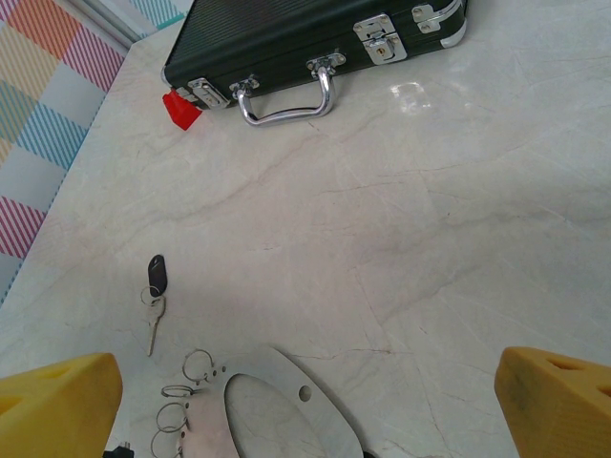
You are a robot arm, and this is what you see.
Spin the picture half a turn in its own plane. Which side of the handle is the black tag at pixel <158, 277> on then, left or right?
right

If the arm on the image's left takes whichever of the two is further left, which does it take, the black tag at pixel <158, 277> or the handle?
the black tag

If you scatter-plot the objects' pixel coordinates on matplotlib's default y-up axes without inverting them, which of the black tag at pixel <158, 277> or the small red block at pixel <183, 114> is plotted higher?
the black tag

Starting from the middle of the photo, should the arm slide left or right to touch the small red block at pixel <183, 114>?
left

